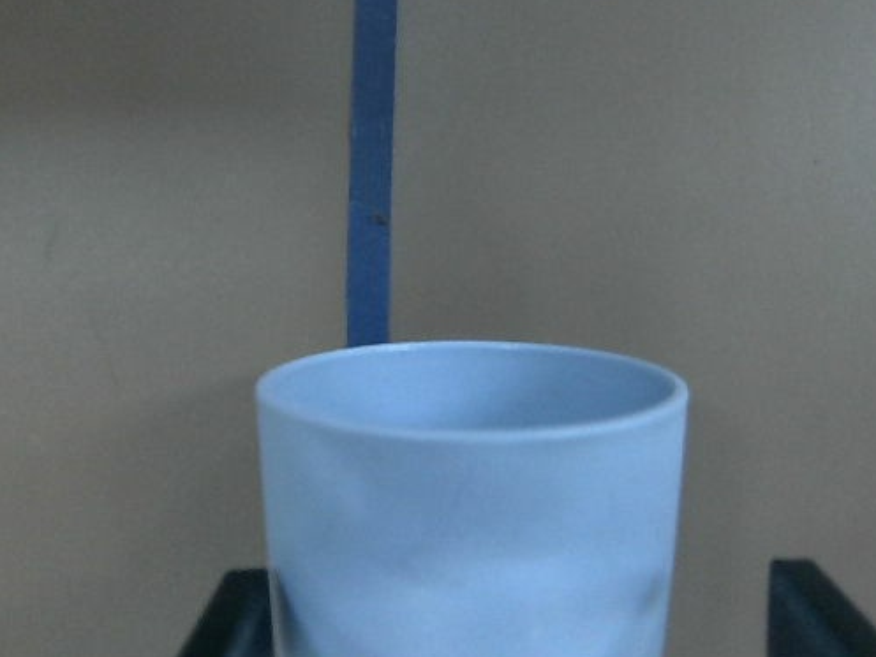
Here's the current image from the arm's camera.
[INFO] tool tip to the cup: 0.03 metres
